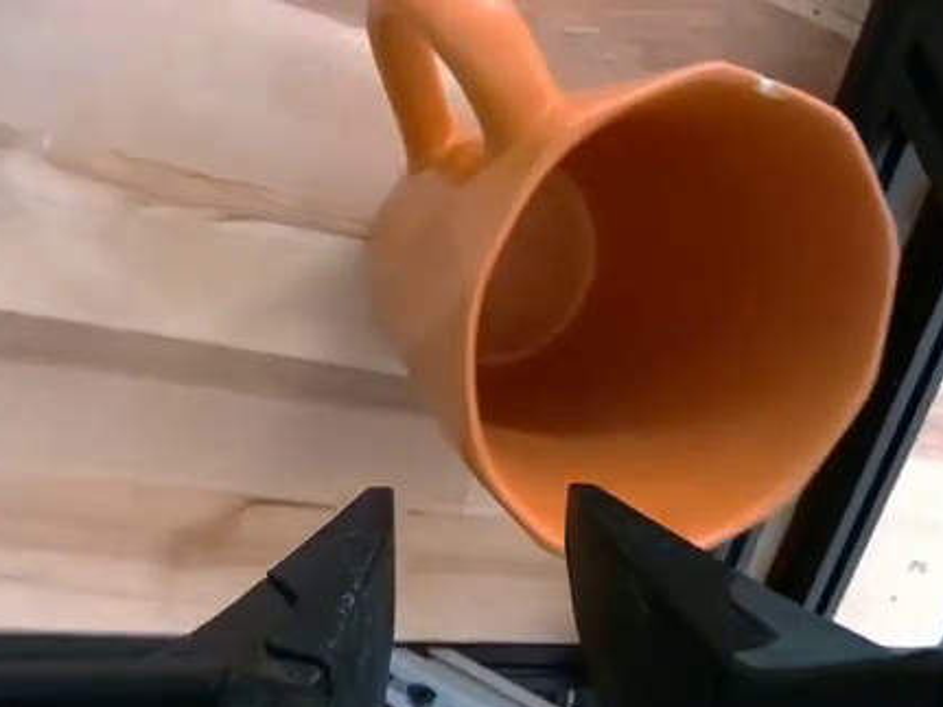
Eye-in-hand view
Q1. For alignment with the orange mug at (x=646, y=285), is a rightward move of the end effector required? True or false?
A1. true

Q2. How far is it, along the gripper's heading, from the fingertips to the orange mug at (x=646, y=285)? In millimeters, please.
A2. about 94 mm

